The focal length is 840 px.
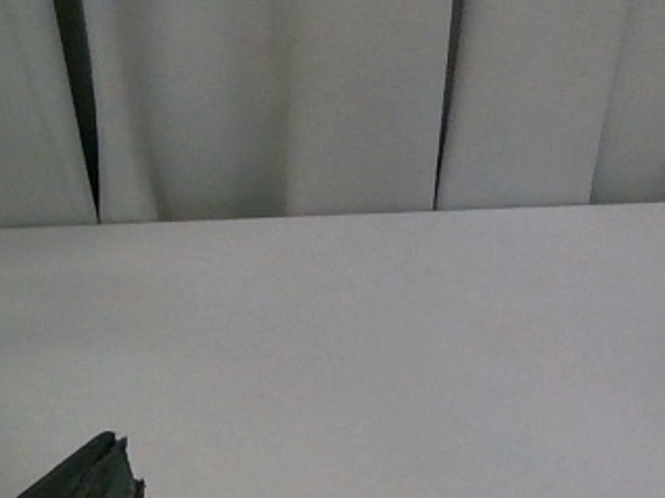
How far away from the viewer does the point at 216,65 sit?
0.496 m

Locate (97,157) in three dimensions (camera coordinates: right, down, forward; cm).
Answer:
(-14.2, -5.4, 52.0)

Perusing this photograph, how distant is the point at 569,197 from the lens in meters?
0.558

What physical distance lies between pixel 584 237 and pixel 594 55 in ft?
0.385

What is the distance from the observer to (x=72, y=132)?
0.503m

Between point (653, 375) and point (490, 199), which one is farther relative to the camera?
point (490, 199)

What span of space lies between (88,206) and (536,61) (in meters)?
0.288

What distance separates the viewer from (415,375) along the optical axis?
42.1 centimetres

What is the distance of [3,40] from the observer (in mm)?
465

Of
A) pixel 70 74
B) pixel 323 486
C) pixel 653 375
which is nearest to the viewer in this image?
pixel 323 486

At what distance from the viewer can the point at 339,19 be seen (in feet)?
1.552

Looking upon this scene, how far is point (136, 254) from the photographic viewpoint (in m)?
0.520

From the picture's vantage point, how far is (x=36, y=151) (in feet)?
1.664

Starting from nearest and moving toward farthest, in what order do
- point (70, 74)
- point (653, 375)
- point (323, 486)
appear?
point (323, 486)
point (653, 375)
point (70, 74)

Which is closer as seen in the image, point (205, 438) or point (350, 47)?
point (205, 438)

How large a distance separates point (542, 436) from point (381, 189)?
0.216m

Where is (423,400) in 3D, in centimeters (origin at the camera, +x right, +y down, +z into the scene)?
(4.5, 7.4, 40.3)

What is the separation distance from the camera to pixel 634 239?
535mm

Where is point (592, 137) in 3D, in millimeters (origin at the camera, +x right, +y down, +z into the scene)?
(166, -71, 527)

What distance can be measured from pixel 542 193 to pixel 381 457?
0.254m

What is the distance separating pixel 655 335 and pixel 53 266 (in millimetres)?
351

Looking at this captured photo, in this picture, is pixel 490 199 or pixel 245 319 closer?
pixel 245 319

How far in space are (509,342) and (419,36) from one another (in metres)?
0.179
